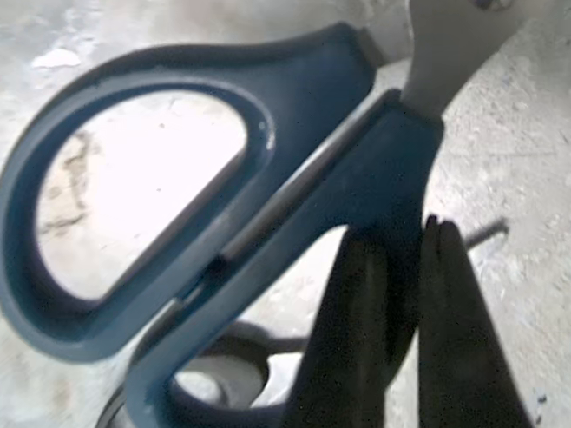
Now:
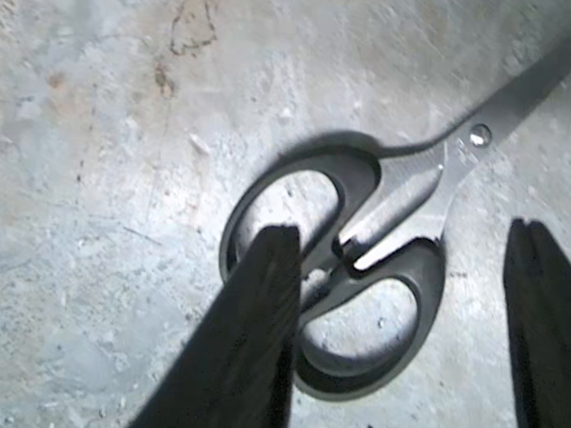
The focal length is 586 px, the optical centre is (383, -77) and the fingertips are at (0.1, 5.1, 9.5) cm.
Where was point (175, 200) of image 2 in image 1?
[41, 385]
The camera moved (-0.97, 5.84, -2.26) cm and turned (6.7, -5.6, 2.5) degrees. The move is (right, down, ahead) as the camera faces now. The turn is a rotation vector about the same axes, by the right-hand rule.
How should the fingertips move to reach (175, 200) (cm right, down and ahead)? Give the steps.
In image 1: (41, 385)
Lens distortion: small
With the camera's turn undone = (41, 385) rotated by (-6.7, 5.6, -2.5) degrees = (105, 494)
Parallax in y = 494 − 200 = 294 px
Pixels from centre = 494 − (-77) = 571 px
Depth = (focal length × move down − pixels from centre × move ahead) / parallax = (586 × 5.84 − 571 × (-2.26)) / 294 = (3422.24 − (-1290.46)) / 294 = 4712.7 / 294 = 16.0 cm
Right of the camera ≈ -5.7 cm
Down from the camera ≈ 7.1 cm
From the fingertips = (right, down, depth) − fingertips = (-5.7, 7.1, 16.0) − (0.1, 5.1, 9.5) = (-5.8, 2.0, 6.5) cm
Would the fingertips close on that exact spot? no
